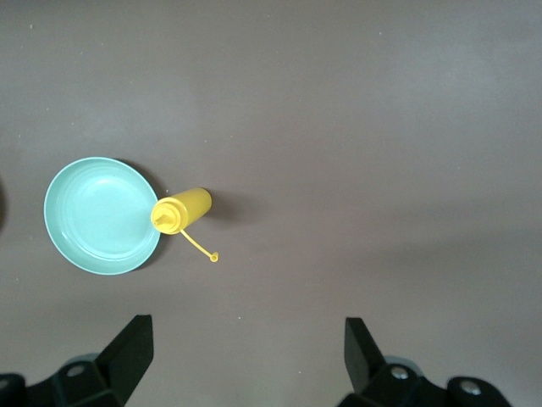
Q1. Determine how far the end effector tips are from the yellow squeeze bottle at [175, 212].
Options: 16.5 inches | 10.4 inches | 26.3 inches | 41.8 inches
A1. 10.4 inches

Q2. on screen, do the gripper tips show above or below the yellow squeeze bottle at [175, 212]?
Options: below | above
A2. below

